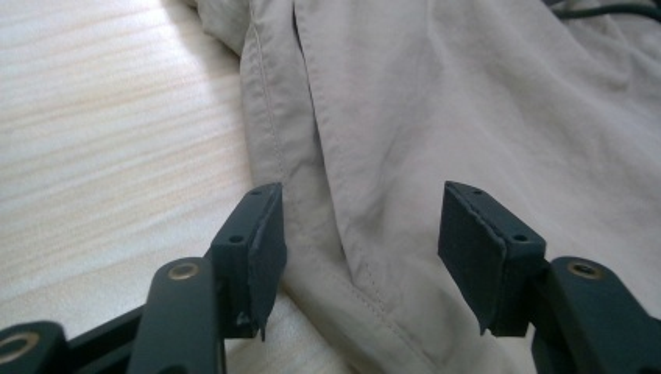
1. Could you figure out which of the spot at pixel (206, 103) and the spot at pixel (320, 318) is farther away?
spot at pixel (206, 103)
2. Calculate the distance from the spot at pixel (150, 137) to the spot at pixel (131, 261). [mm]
47
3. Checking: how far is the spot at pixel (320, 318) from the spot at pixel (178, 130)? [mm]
89
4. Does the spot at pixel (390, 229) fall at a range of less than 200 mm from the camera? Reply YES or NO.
YES
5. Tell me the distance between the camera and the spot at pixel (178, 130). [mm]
130
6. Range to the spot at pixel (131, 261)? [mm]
105
